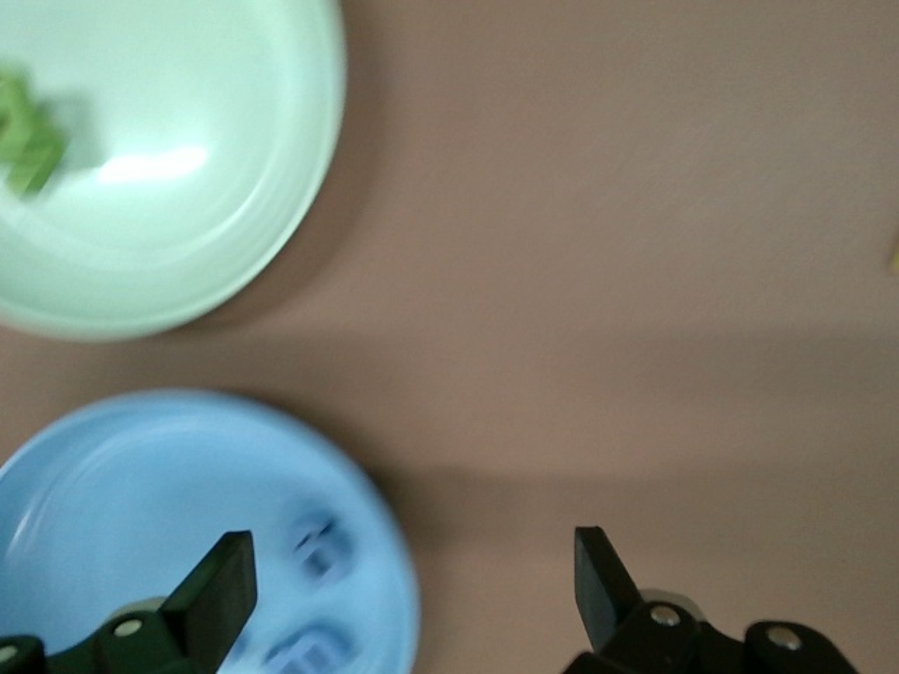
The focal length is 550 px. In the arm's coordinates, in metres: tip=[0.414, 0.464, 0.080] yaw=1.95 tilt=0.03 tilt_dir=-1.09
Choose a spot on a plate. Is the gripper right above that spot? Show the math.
Plate: at (198, 108)
Spot straight below the gripper: (433, 446)
Offset right in the image ≈ -0.098 m
Offset up in the image ≈ 0.150 m
Image right, in the arm's axes = (cos(yaw), sin(yaw)) = (cos(1.95), sin(1.95)) = (-0.370, 0.929)
Image up, in the arm's axes = (-sin(yaw), cos(yaw)) = (-0.929, -0.370)
Move = offset right × image right + offset up × image up = -0.098 × (-0.370, 0.929) + 0.150 × (-0.929, -0.370) = (-0.103, -0.147) m
New position = tip + move = (0.414, 0.464) + (-0.103, -0.147) = (0.311, 0.317) m
Distance to move = √((-0.103)² + (-0.147)²) = 0.179 m
Lined up (within 0.02 m)? 0.179 ≥ 0.02, so no
